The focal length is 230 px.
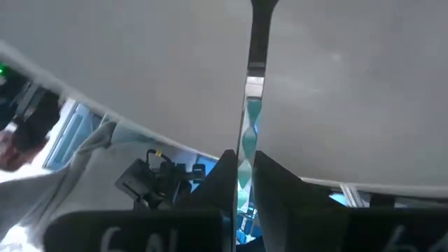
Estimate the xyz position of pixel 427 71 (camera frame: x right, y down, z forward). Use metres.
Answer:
(0.119, -0.032, 0.131)

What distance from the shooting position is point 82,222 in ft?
0.107

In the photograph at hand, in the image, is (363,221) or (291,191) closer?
(363,221)

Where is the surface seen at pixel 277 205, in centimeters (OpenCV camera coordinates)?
(1.7, 2.5, 7.0)

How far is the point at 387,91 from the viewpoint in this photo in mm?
161

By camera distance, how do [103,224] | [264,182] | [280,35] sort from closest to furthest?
[103,224]
[264,182]
[280,35]

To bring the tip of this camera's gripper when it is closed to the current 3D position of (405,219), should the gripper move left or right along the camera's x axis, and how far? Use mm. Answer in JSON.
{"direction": "right", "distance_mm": 18}

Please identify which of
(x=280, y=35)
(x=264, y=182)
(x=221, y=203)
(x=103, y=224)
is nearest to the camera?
(x=103, y=224)

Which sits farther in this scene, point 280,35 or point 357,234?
point 280,35

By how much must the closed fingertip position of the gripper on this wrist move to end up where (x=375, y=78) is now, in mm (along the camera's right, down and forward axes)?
(91, -50, 42)

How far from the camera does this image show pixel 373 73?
0.147 metres

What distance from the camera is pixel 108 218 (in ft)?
0.109

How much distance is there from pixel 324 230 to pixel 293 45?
12.6cm

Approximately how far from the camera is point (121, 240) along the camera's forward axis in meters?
0.034

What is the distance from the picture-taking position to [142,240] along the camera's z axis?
34mm

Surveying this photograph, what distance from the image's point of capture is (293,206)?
60mm

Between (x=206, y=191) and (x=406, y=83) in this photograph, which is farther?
(x=406, y=83)

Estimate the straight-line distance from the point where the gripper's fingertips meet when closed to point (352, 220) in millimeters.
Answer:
72

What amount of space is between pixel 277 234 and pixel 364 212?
0.041 meters

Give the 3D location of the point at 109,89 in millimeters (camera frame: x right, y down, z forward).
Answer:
(-125, -39, 246)

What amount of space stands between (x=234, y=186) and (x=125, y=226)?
0.043m

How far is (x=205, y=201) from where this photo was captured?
6.0 centimetres

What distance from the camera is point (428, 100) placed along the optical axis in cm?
15.6

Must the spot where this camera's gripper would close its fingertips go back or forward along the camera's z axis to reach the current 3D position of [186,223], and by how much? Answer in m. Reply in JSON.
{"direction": "back", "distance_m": 0.076}

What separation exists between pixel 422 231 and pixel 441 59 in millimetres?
130

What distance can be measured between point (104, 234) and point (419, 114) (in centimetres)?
22.4

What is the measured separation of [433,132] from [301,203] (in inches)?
8.20
